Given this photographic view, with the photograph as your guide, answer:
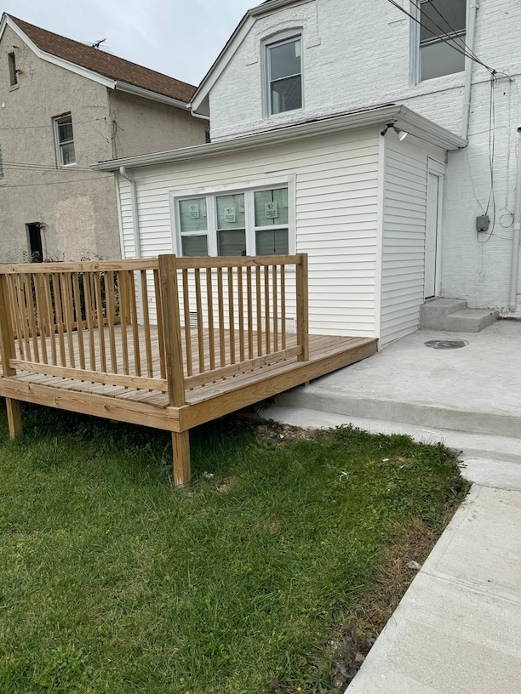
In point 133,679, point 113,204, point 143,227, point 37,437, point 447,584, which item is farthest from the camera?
point 113,204

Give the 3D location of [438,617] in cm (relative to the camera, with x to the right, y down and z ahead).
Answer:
(73, 111, 209)

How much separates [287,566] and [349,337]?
4.05 metres

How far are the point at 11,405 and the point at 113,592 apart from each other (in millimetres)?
2808

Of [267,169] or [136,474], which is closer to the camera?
[136,474]

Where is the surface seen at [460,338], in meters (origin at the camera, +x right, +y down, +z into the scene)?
(2.54, -0.10, 6.42)

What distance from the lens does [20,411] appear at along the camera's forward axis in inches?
207

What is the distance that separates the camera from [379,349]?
610 cm

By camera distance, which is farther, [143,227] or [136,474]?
[143,227]

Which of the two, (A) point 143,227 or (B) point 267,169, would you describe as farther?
(A) point 143,227

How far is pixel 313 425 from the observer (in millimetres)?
4328

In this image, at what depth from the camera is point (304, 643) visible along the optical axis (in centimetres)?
198

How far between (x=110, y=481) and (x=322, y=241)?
13.5 feet

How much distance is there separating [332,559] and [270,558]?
31cm

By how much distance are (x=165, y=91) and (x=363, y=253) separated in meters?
10.8

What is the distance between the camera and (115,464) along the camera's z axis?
3848mm

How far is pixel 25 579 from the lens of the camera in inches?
99.0

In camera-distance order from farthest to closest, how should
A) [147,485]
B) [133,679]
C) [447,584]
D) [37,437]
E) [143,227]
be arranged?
[143,227] → [37,437] → [147,485] → [447,584] → [133,679]

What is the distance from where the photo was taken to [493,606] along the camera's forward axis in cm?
214

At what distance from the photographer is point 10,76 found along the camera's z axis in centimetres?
1449

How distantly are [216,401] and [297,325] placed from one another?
50.4 inches

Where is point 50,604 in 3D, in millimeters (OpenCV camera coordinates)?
(-956, 1173, 2312)

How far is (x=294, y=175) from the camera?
6.48 metres
